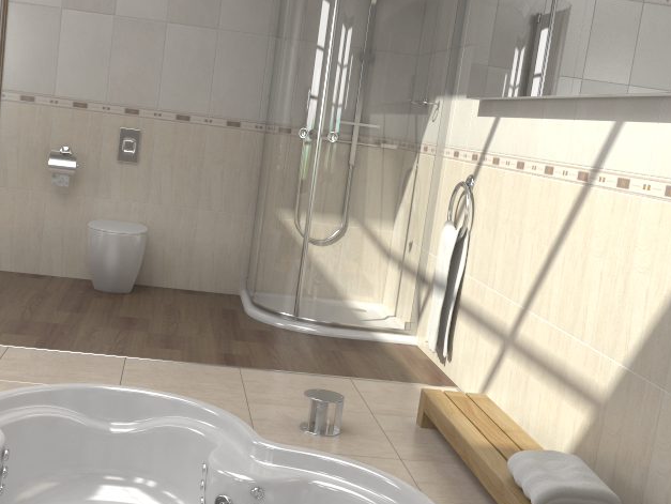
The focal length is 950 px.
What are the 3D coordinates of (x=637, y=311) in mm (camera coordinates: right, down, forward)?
(884, 177, 2849)

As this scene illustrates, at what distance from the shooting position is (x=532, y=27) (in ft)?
12.2

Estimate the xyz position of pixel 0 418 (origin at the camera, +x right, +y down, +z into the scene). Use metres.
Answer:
(-1.17, 0.58, 3.24)

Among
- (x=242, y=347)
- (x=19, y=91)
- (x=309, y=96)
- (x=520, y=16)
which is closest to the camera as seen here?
(x=520, y=16)

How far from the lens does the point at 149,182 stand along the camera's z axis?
5652 millimetres

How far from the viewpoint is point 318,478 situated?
3.12m

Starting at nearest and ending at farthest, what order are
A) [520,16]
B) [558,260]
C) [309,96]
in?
[558,260] → [520,16] → [309,96]

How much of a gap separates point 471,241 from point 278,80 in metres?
1.54

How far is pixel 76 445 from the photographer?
3.49 meters

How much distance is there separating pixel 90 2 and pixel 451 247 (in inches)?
103

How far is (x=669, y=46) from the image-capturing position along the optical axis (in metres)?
2.68

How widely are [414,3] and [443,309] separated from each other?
5.13 feet

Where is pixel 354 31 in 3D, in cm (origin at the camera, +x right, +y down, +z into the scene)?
(10, -112, 487)

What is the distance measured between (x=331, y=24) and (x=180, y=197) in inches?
58.0

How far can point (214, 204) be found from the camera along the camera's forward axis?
5.74 metres

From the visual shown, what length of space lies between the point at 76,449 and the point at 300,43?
2.52 m

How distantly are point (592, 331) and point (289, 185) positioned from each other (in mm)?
2322

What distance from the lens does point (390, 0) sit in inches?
191

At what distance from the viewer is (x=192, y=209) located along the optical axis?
5717 mm

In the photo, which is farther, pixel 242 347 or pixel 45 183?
pixel 45 183

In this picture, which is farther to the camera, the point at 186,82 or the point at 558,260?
the point at 186,82

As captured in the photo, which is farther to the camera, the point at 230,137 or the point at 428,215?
the point at 230,137

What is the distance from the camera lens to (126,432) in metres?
3.54
